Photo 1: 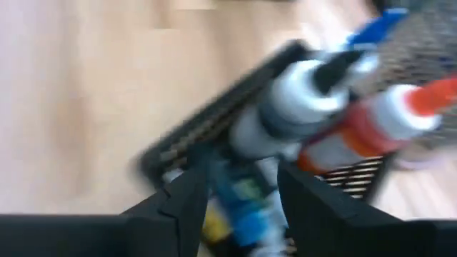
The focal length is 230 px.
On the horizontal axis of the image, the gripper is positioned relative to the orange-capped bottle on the left.
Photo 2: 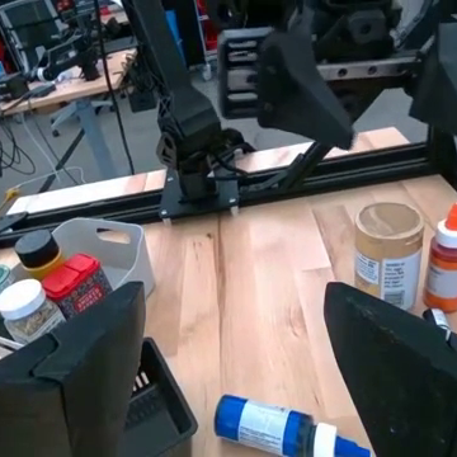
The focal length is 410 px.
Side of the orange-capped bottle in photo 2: right.
